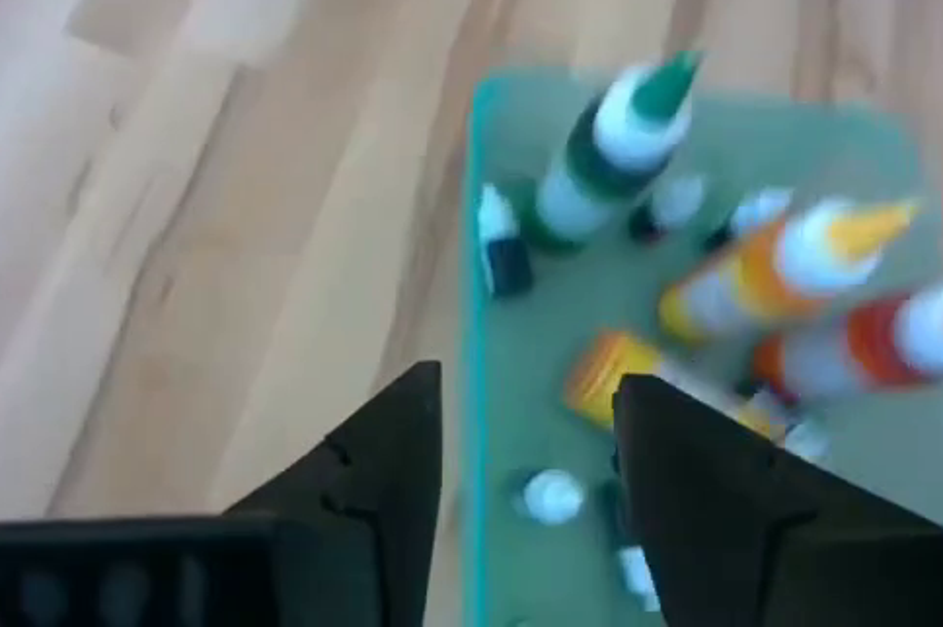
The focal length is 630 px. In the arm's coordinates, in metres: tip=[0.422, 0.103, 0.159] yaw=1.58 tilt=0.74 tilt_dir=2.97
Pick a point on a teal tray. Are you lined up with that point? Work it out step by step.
Teal tray: pixel (912, 448)
Going straight down, the gripper lands at: (446, 468)
Offset right in the picture ~ 0.217 m
Offset up in the picture ~ 0.010 m
Picture right, in the arm's axes = (cos(yaw), sin(yaw)) = (cos(1.58), sin(1.58)) = (-0.009, 1.000)
Picture up, in the arm's axes = (-sin(yaw), cos(yaw)) = (-1.000, -0.009)
Move = offset right * picture right + offset up * picture up = 0.217 * (-0.009, 1.000) + 0.010 * (-1.000, -0.009) = (-0.012, 0.217) m
New position = tip + move = (0.422, 0.103) + (-0.012, 0.217) = (0.410, 0.320) m
Length of the move = sqrt((-0.012)**2 + 0.217**2) = 0.217 m
Lined up (within 0.02 m)? 0.217 >= 0.02, so no
